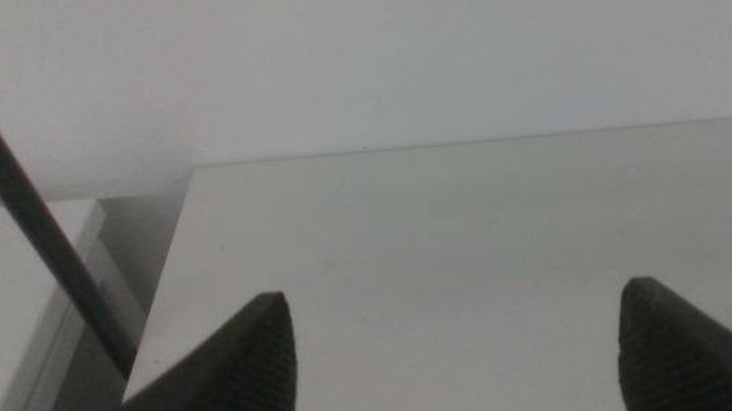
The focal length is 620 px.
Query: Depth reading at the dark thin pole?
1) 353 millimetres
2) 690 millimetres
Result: 1) 353 millimetres
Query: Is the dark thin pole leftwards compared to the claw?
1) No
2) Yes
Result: 2) Yes
